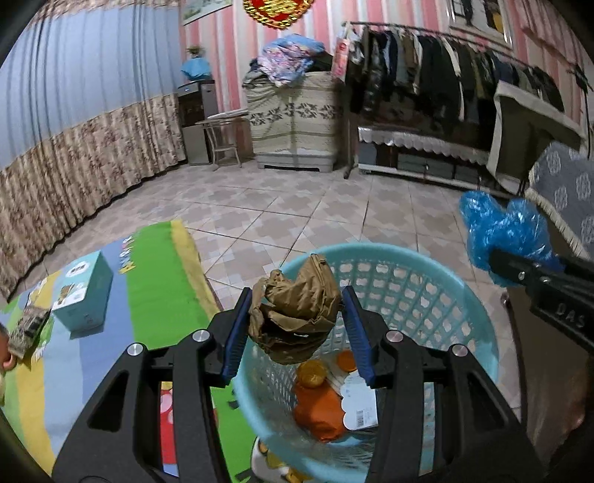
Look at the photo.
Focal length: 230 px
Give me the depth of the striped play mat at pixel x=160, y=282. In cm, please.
25.7
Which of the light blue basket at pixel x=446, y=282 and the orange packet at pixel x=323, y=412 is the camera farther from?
orange packet
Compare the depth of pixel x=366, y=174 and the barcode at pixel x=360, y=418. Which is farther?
pixel x=366, y=174
